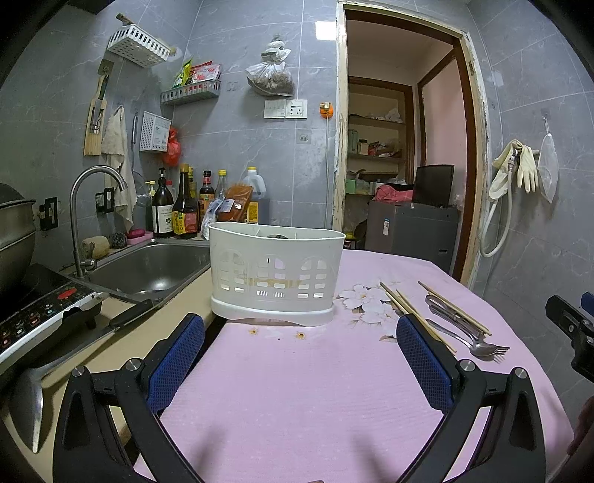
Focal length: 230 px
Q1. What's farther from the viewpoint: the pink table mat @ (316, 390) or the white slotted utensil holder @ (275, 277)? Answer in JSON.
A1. {"estimate": "white slotted utensil holder"}

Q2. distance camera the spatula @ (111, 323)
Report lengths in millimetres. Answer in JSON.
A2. {"estimate_mm": 214}

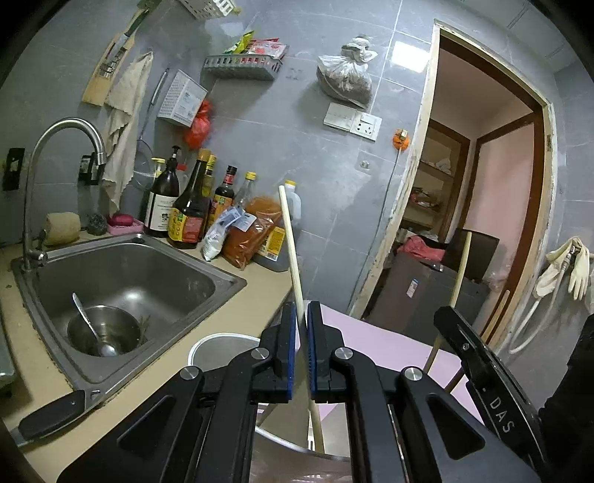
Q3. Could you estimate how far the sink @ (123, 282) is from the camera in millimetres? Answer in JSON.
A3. {"estimate_mm": 451}

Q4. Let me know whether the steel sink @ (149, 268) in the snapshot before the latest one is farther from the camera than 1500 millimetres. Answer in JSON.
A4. {"estimate": false}

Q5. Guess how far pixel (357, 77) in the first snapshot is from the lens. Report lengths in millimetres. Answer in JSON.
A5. {"estimate_mm": 1701}

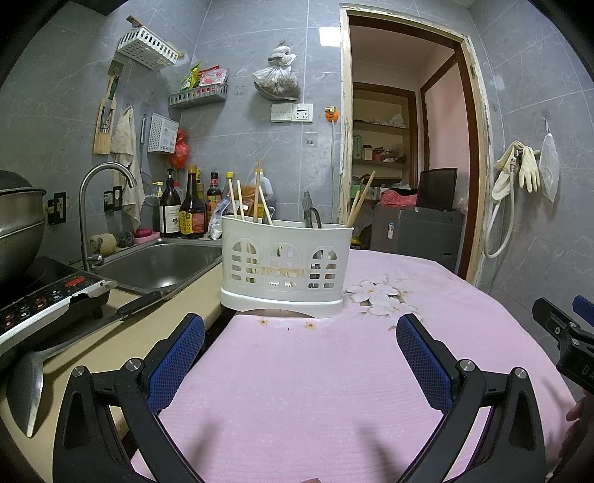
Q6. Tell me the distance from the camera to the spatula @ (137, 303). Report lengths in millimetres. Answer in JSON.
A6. {"estimate_mm": 255}

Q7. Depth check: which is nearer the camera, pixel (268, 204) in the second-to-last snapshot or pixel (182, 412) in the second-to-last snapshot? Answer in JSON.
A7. {"estimate": "pixel (182, 412) in the second-to-last snapshot"}

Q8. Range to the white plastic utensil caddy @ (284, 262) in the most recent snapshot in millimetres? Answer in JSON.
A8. {"estimate_mm": 296}

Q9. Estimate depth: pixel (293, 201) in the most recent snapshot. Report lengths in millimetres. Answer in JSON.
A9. {"estimate_mm": 900}

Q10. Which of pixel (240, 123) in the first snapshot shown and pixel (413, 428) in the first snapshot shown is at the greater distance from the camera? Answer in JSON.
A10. {"estimate": "pixel (240, 123) in the first snapshot shown"}

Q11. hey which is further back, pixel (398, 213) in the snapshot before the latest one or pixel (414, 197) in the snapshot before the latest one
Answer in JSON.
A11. {"estimate": "pixel (414, 197) in the snapshot before the latest one"}

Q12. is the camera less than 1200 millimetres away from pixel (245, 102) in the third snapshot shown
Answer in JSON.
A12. {"estimate": true}

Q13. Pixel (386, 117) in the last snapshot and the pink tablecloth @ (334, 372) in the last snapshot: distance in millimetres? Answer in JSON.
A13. {"estimate_mm": 2400}

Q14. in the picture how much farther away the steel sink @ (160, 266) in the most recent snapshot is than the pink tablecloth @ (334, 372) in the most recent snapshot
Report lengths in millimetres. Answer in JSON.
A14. {"estimate_mm": 475}

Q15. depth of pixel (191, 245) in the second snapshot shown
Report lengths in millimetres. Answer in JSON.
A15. {"estimate_mm": 568}

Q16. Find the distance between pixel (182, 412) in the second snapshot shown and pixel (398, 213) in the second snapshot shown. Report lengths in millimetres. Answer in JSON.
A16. {"estimate_mm": 726}

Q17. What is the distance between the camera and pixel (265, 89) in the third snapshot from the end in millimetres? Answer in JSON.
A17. {"estimate_mm": 705}

